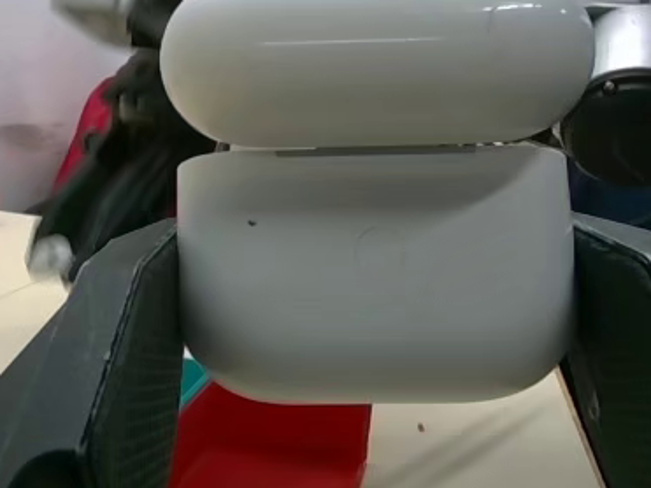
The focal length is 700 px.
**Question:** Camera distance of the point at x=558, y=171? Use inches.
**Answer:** Around 3.4 in.

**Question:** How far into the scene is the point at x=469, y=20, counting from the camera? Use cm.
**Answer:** Estimated at 7.6 cm.

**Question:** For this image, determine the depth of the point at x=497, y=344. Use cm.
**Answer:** Around 8.5 cm.

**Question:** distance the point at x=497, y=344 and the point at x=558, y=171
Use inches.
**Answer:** Best guess: 0.9 in.

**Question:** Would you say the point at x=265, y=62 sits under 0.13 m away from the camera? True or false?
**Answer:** true

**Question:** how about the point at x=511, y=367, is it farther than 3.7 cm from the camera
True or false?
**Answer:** true

